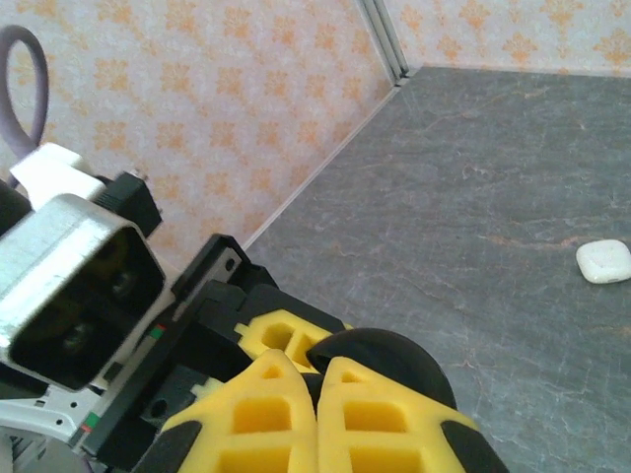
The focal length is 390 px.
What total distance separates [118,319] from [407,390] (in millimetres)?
85

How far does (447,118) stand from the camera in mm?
669

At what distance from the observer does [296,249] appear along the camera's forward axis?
26.00 inches

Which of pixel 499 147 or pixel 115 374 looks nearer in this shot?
pixel 115 374

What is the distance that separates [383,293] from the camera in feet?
1.70

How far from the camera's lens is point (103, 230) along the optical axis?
0.315 feet

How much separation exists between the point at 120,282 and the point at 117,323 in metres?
0.01

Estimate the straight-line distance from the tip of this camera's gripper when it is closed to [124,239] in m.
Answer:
0.06

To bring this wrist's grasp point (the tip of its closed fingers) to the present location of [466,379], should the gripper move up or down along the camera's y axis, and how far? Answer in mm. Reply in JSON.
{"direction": "down", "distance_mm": 119}

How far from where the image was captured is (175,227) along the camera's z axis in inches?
28.83

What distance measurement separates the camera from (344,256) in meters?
0.59

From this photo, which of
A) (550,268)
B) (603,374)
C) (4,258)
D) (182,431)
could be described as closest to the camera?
(182,431)

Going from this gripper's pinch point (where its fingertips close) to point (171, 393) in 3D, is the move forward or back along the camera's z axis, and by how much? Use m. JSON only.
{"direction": "forward", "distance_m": 0.037}

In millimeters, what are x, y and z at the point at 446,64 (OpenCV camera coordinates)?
(256, -341, 774)

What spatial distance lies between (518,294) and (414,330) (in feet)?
0.41

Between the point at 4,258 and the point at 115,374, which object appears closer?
the point at 4,258

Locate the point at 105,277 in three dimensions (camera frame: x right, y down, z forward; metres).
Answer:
(-0.056, 0.012, 0.101)

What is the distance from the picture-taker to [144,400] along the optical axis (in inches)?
5.23

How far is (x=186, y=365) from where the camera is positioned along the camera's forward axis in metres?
0.14

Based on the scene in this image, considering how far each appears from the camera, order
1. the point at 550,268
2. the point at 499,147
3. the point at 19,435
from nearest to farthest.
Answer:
the point at 550,268 → the point at 499,147 → the point at 19,435

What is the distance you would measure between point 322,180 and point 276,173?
123 mm

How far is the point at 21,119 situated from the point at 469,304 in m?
0.66

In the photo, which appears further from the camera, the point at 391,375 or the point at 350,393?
the point at 391,375

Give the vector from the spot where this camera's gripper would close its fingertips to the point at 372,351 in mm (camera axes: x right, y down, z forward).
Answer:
(14, -2, 15)

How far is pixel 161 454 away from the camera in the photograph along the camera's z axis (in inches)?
2.16

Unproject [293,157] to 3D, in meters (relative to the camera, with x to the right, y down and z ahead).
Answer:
(-0.056, -0.162, 0.823)

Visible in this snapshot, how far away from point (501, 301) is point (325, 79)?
0.57 meters
